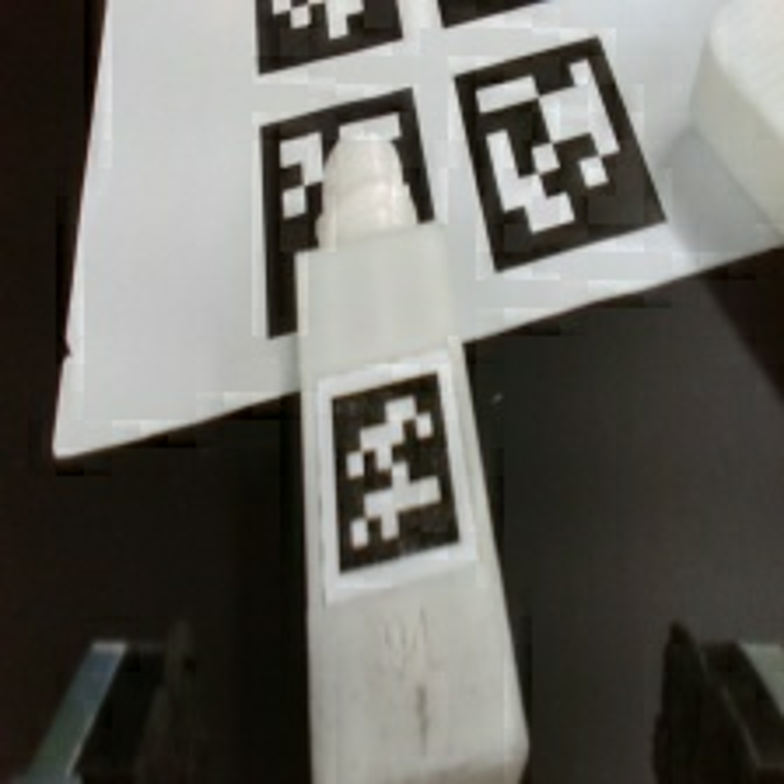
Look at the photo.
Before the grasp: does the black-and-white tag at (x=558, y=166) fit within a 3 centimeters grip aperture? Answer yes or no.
No
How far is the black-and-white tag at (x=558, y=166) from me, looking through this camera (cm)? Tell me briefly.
I'd say 16.0 centimeters.
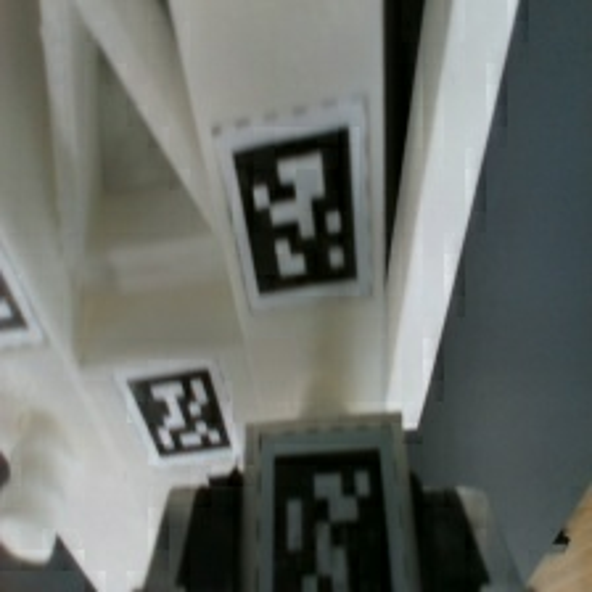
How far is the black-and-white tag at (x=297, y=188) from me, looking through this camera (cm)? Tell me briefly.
I'd say 7.4 centimeters.
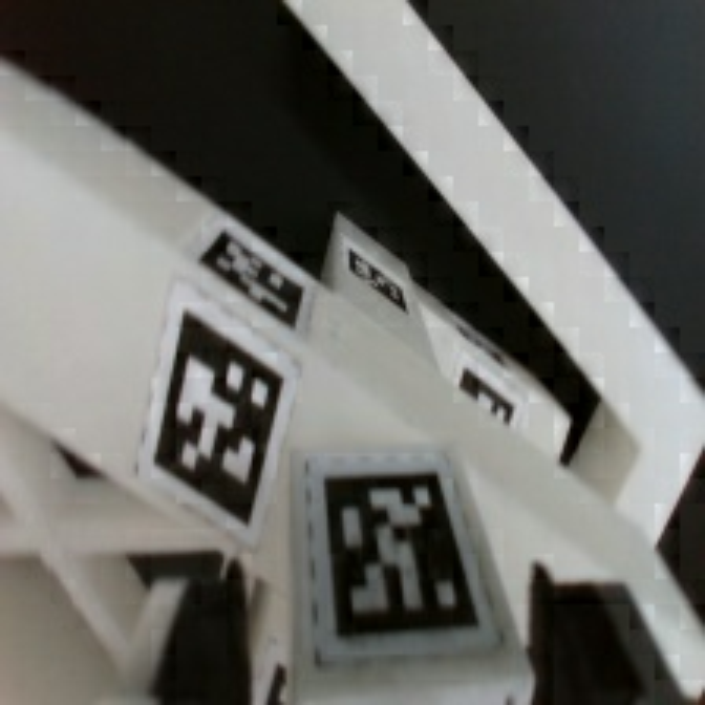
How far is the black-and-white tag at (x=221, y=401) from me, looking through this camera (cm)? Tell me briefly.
I'd say 9.8 centimeters.
